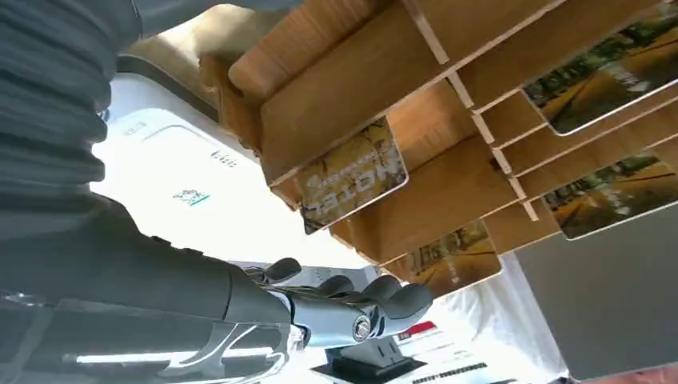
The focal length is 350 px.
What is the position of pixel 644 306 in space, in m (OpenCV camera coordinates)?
(0.276, 0.100, 0.309)

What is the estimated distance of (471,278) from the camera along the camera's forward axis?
7.88 inches

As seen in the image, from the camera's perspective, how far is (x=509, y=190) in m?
0.211

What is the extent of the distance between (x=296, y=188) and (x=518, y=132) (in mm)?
121

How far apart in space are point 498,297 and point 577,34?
1.969ft

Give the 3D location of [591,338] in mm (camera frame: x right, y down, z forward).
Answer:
(238, 135, 323)

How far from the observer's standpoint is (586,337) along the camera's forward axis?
32.6 cm

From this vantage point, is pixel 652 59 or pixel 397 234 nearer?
pixel 652 59

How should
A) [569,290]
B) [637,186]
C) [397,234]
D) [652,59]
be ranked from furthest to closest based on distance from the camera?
[569,290] → [397,234] → [637,186] → [652,59]

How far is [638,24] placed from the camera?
13.2cm

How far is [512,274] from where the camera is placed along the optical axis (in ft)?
2.215

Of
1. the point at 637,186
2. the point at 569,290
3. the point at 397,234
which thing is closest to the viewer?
the point at 637,186

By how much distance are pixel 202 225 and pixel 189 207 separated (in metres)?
0.048

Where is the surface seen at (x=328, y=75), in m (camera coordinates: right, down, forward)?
(-0.006, -0.064, 0.186)

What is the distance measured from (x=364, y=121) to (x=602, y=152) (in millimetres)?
138

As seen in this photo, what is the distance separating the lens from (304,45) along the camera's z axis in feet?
0.614

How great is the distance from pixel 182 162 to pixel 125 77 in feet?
0.230

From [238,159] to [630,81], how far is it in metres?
0.227

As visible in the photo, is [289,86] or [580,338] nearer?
[289,86]

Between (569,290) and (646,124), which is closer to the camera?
(646,124)

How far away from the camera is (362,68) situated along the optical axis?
0.570 feet

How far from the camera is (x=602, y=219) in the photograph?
0.576ft

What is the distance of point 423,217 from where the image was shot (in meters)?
0.242
